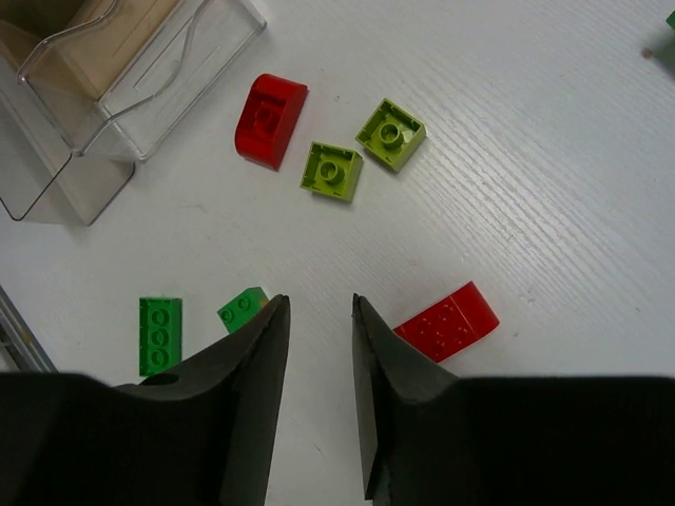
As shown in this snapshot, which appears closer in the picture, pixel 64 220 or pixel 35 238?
pixel 64 220

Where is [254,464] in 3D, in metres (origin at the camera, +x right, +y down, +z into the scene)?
(-0.018, 0.044, 0.088)

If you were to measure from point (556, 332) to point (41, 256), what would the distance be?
0.429 m

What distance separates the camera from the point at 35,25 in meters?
0.345

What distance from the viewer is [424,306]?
274 millimetres

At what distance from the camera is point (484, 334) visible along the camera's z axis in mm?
249

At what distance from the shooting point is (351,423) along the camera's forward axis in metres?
0.288

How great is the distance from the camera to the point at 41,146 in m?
0.378

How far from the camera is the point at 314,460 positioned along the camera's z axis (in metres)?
0.296

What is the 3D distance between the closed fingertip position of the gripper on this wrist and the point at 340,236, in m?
0.146

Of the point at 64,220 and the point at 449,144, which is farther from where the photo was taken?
the point at 64,220

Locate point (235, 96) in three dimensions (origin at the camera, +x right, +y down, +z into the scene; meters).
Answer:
(-0.079, -0.125, 0.317)

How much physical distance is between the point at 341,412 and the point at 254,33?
0.288 m

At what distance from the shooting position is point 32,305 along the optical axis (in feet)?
1.250

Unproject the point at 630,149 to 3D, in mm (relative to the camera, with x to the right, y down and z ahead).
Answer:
(171, -64, 238)

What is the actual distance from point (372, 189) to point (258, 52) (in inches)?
5.51

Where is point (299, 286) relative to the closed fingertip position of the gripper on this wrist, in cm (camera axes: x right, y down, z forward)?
(-2.2, 0.3, 15.1)

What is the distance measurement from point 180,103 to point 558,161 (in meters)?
0.281

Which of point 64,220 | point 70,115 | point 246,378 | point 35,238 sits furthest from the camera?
point 35,238

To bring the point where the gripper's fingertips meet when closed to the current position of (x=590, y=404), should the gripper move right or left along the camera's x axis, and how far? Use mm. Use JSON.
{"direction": "right", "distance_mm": 27}

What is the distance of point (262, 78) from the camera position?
28.8 cm

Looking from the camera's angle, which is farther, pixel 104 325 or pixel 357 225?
pixel 104 325

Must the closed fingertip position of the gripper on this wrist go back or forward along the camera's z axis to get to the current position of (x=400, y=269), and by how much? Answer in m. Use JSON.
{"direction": "forward", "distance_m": 0.129}

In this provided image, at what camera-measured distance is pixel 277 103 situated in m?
0.286

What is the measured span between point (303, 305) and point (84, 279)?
20.9 centimetres

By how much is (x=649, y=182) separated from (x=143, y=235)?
0.358 m

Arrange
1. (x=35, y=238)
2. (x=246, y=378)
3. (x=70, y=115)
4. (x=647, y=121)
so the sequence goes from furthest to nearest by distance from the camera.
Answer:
(x=35, y=238)
(x=70, y=115)
(x=647, y=121)
(x=246, y=378)
